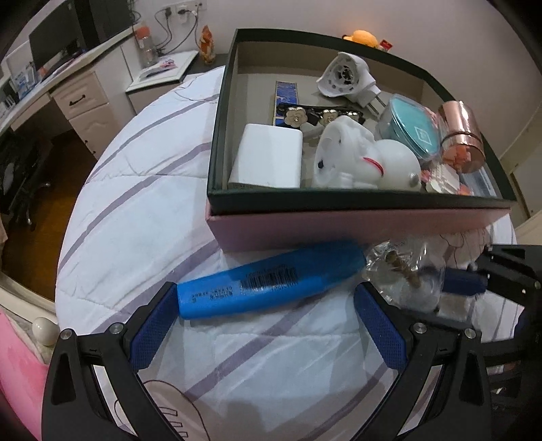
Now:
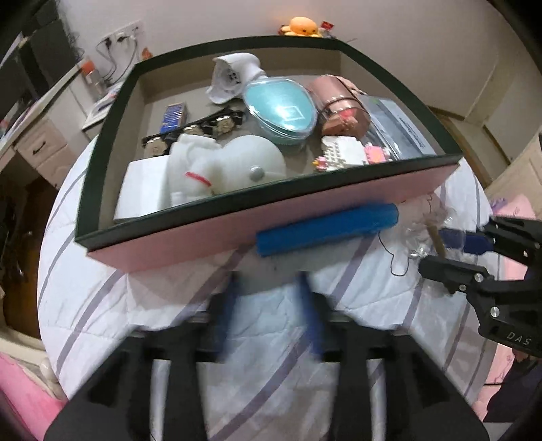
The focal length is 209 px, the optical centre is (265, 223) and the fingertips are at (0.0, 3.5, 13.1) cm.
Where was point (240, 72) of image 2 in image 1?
[360, 75]
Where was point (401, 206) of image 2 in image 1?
[467, 234]
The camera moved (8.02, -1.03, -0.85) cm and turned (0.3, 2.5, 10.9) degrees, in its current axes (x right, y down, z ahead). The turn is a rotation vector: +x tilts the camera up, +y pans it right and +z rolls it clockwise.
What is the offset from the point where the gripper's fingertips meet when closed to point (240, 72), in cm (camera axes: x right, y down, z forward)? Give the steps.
In image 1: (360, 75)
Lens distortion: too large to triangulate
Depth by eye ≈ 15.9 cm
Right of the camera ≈ -2.4 cm
Down from the camera ≈ -14.2 cm
From the fingertips = (right, down, depth) − fingertips = (-2.4, -14.2, 15.9) − (0.0, 3.5, 13.1) = (-2.4, -17.7, 2.8) cm
Between the fingers? no
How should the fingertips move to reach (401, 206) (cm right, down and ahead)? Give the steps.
In image 1: (467, 234)
Lens distortion: too large to triangulate
Depth by eye ≈ 14.8 cm
Right of the camera ≈ 11.4 cm
Down from the camera ≈ -1.4 cm
From the fingertips = (right, down, depth) − fingertips = (11.4, -1.4, 14.8) − (0.0, 3.5, 13.1) = (11.4, -4.9, 1.7) cm
Between the fingers? no
